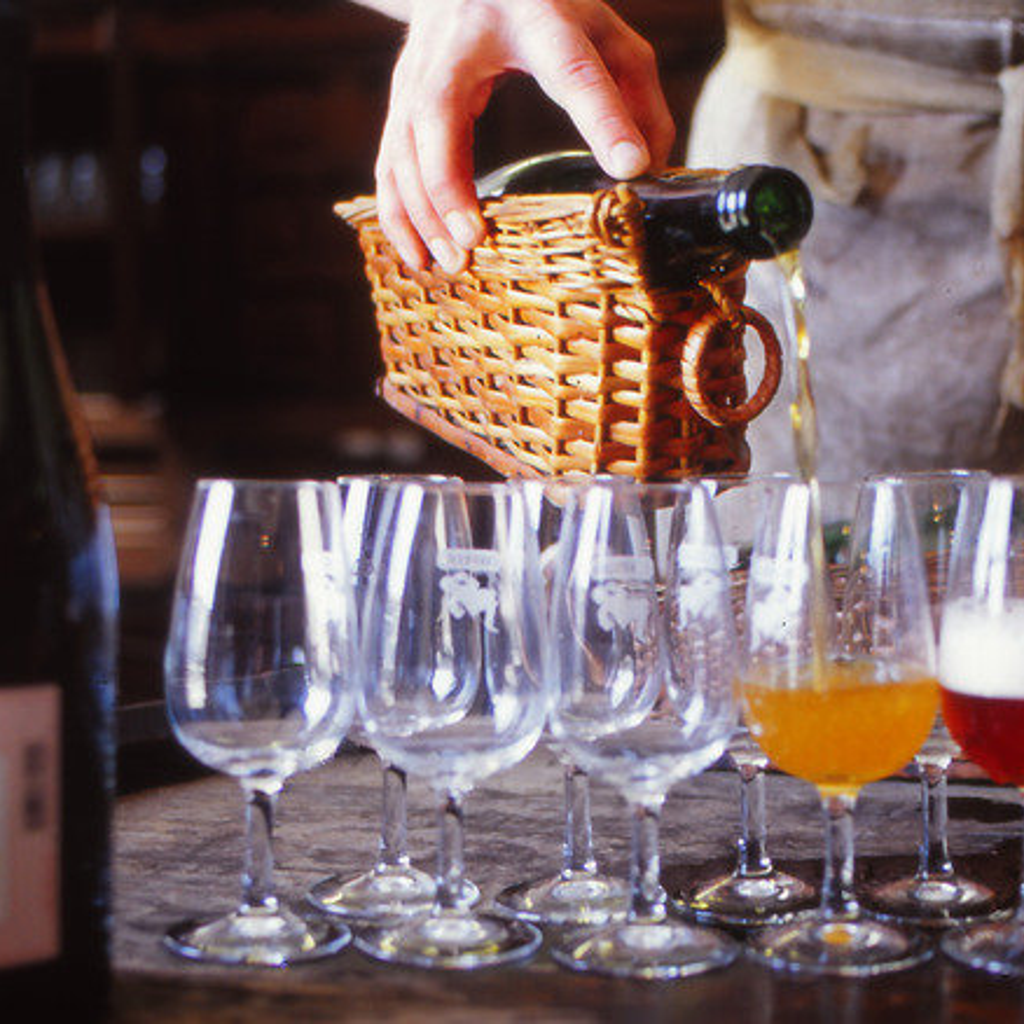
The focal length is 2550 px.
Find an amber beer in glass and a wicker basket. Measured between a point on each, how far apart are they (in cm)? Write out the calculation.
Amber beer in glass: pixel (840, 693), depth: about 82.7 cm
Wicker basket: pixel (566, 344), depth: about 93.4 cm
Offset across the image: about 15.0 cm
Depth offset = 93.4 - 82.7 = 10.7 cm
Straight-line distance = sqrt(offset across the image^2 + depth offset^2) = sqrt(15.0^2 + 10.7^2) = 18.4 cm
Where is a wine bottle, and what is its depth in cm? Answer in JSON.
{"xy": [683, 209], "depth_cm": 89.2}
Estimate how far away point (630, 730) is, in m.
0.830
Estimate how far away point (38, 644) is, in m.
0.742
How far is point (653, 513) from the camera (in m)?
0.854
